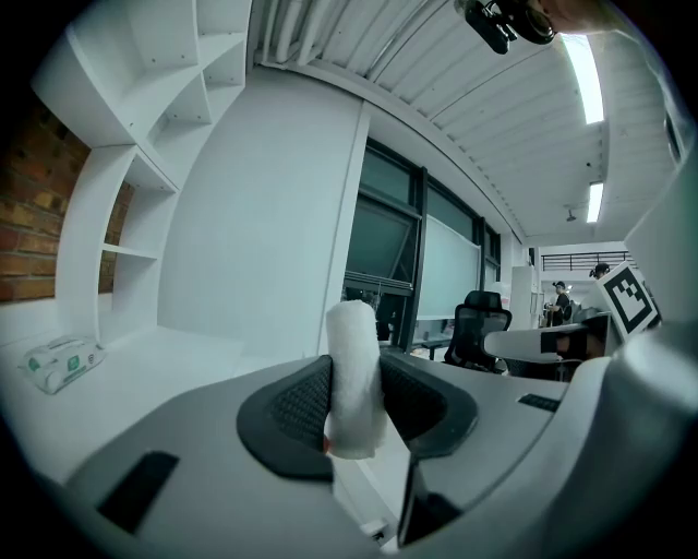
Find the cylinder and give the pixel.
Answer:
[354, 376]

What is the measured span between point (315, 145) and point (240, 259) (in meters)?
0.83

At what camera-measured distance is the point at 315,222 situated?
0.90 metres

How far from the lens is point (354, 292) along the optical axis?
1.40 metres

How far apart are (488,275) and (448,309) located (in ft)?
4.51

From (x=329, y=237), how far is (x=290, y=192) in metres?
0.34

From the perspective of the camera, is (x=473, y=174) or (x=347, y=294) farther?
(x=473, y=174)

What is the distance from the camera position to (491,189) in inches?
71.88

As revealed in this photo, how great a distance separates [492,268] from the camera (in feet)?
8.28

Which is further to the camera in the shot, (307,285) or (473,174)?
(473,174)

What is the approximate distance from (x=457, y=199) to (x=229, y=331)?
2844 millimetres

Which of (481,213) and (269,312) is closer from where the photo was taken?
(269,312)

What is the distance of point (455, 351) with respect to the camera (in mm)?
1234

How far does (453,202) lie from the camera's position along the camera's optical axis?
78.31 inches

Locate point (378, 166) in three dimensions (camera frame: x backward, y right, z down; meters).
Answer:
(-1.523, 0.306, -1.174)

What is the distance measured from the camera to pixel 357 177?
1005 millimetres

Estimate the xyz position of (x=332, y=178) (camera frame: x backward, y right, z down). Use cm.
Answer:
(-93.7, -11.0, -62.5)

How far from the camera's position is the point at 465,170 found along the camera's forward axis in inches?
59.79
